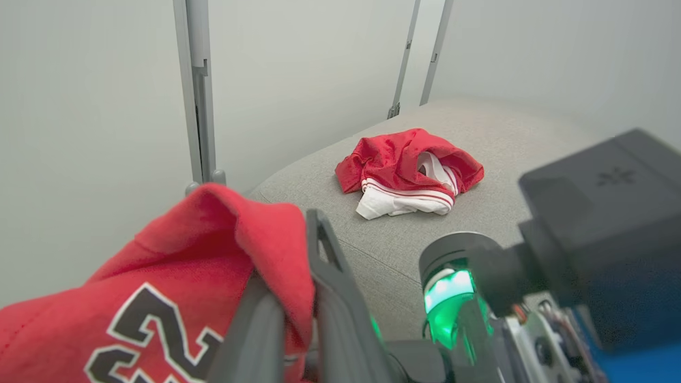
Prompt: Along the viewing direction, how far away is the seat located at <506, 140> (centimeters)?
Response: Around 84.0 centimeters.

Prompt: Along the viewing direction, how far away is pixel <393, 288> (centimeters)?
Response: Around 42.8 centimeters.

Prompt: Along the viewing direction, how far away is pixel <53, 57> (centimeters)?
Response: Around 42.7 centimeters.

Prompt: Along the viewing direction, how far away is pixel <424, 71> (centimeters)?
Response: Around 153.7 centimeters.

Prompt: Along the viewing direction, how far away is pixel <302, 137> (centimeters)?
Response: Around 106.7 centimeters.

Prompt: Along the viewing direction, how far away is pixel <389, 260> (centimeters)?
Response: Around 44.1 centimeters.

